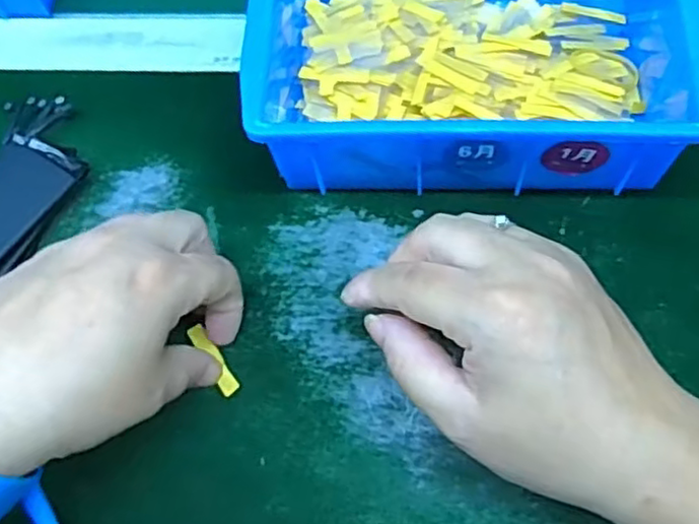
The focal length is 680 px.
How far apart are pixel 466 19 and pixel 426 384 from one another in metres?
0.211

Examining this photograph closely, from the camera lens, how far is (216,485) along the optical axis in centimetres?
28.5

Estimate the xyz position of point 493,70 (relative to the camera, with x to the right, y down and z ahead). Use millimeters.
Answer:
(72, -96, 331)

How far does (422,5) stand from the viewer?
357mm

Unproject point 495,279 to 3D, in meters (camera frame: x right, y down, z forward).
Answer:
(0.046, 0.005, 0.210)

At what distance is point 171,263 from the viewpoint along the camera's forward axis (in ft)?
0.827

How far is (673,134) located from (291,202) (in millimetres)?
176

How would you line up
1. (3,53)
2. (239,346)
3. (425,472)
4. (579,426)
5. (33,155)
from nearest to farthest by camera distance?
(579,426), (425,472), (239,346), (33,155), (3,53)

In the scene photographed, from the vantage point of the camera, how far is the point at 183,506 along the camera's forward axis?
0.924ft

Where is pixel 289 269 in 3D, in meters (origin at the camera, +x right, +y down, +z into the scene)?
(-0.028, 0.003, 0.323)

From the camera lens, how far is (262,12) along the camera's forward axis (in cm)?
30.5

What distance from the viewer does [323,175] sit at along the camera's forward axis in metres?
0.318

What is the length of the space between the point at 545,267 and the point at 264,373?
0.142m

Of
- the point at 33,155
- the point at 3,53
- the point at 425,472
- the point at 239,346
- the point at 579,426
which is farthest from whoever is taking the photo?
the point at 3,53

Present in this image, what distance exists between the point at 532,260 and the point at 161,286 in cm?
12.9

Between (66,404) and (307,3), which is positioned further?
(307,3)

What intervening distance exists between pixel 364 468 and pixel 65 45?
285 mm

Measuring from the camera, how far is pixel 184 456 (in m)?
0.290

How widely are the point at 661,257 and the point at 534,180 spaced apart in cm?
7.0

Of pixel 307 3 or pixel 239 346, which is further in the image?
pixel 307 3

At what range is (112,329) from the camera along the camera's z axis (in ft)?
0.742

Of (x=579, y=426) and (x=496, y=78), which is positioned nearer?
(x=579, y=426)

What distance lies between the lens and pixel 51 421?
21.5cm
